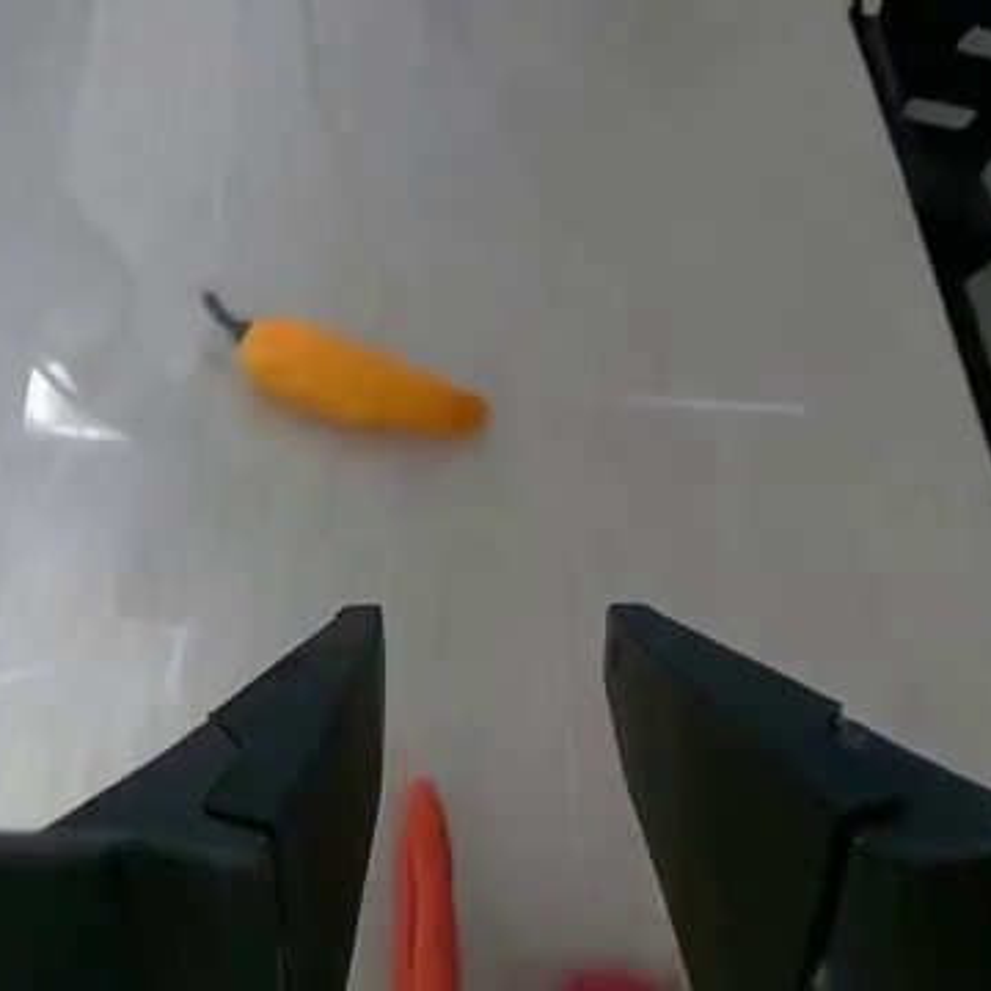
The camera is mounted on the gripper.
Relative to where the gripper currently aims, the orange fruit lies 0.9 inches left and 0.6 inches up.
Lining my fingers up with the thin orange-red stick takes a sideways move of 0.3 inches left.
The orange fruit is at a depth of 7.4 inches.
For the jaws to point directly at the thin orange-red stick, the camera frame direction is down.
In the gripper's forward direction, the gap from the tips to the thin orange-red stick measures 1.1 inches.
